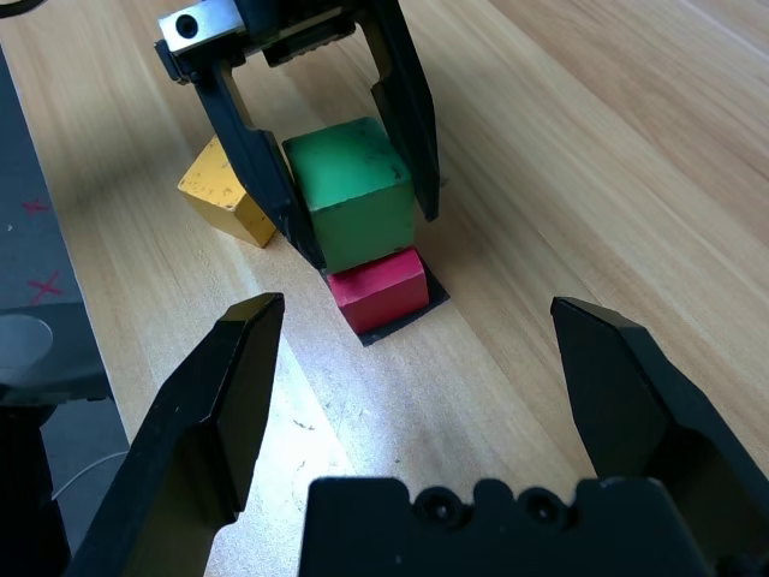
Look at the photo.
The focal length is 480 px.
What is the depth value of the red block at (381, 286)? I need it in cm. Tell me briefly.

Approximately 20.3cm.

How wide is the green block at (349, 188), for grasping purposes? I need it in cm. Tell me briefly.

Something like 4.2cm.

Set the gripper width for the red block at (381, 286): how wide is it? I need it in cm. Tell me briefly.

My estimate is 3.9cm.

